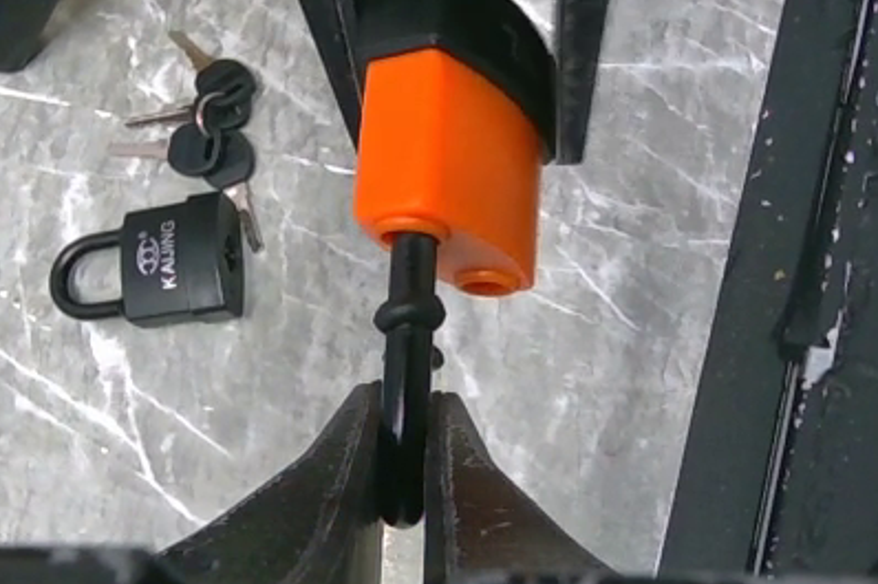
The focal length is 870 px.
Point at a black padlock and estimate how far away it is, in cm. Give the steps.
Location: (181, 250)
Endpoints: (52, 272), (241, 254)
Span in the image = sqrt((241 - 52)^2 + (272 - 254)^2) = 190 px
Real span ≈ 9.0 cm
Depth = focal length * real span / span in the image = 870 * 9.0 / 190 = 41.2 cm
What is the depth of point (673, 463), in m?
0.361
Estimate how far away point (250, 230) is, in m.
0.406
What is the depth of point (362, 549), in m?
0.082
